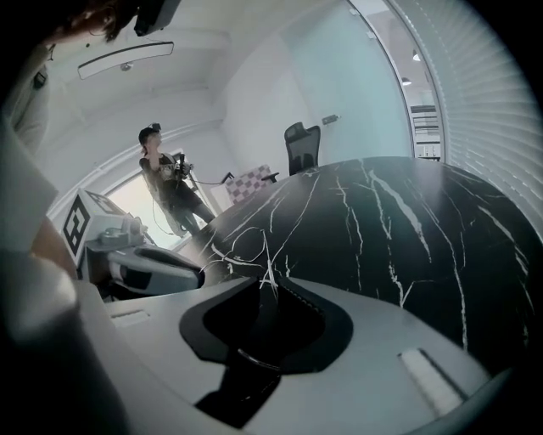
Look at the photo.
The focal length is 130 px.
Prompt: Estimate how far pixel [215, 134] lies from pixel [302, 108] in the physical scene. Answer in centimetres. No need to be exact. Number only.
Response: 219

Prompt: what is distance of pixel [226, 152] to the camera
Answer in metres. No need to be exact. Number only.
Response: 2.82

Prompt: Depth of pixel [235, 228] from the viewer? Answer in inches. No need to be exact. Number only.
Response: 13

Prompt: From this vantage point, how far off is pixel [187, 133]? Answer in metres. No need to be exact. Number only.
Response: 2.16

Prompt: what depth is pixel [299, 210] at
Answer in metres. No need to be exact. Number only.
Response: 0.28

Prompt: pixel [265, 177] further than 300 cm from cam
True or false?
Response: False.

